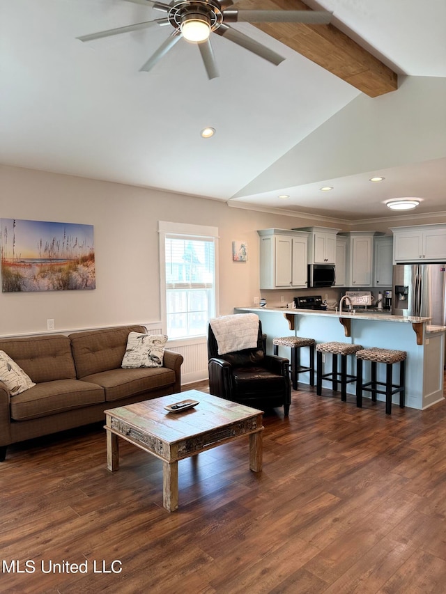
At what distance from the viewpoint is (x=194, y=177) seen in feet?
16.4

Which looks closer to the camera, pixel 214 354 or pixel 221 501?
pixel 221 501

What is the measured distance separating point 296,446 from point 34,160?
360cm

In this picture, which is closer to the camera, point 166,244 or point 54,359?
point 54,359

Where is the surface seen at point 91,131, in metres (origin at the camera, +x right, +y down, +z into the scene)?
(-1.20, -1.51, 3.74)

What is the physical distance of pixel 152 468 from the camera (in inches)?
122

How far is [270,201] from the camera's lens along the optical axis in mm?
5910

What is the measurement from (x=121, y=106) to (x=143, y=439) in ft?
8.87

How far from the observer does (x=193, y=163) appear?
15.3 feet

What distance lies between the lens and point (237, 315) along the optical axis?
15.9 feet

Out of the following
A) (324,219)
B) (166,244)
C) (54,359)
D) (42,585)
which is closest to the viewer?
(42,585)

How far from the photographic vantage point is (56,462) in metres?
3.22

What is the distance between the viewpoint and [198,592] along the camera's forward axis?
6.08 feet

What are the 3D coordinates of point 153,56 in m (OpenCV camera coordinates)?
(-0.39, -1.37, 2.33)

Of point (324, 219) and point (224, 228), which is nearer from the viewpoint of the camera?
point (224, 228)

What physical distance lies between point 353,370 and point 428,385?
33.2 inches

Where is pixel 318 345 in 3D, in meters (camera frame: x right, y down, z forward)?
(1.13, 0.57, 4.84)

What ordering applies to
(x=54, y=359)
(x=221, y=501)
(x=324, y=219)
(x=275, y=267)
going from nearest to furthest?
(x=221, y=501) → (x=54, y=359) → (x=275, y=267) → (x=324, y=219)

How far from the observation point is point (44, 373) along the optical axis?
384 cm

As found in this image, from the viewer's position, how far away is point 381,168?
13.2 feet

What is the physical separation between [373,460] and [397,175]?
2850mm

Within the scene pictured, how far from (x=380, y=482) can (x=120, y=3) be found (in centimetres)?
358

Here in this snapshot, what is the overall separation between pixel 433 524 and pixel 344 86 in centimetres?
365
